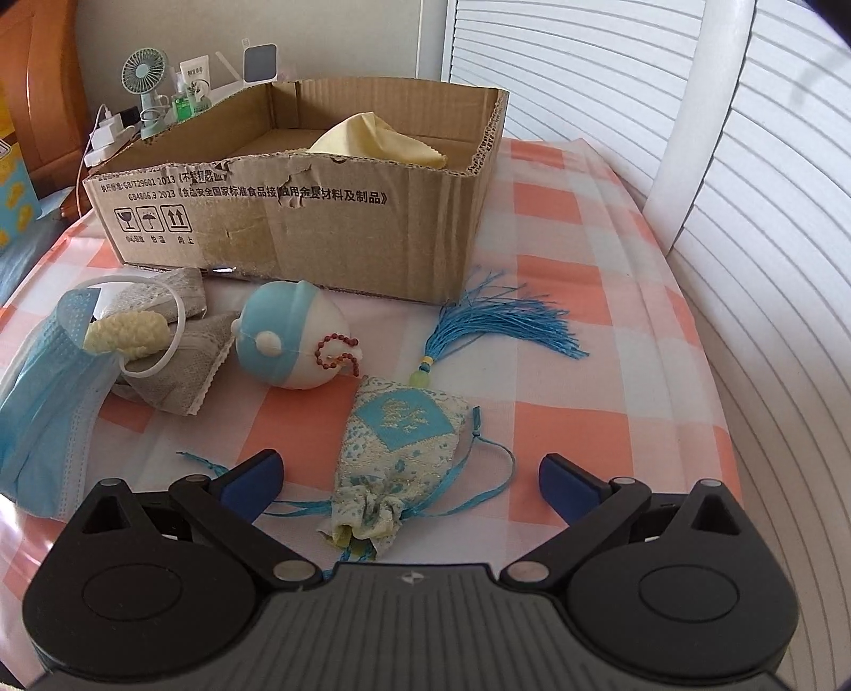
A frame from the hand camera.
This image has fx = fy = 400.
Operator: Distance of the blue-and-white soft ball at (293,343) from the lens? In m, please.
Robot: approximately 0.147 metres
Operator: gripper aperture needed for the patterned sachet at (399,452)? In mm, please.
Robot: approximately 37 millimetres
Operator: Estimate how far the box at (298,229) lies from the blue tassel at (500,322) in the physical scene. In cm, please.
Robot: approximately 11.2 centimetres
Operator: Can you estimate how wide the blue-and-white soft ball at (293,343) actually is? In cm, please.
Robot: approximately 4.7 centimetres
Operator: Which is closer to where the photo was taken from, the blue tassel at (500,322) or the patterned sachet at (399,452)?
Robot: the patterned sachet
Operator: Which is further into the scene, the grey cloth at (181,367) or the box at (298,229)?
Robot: the box
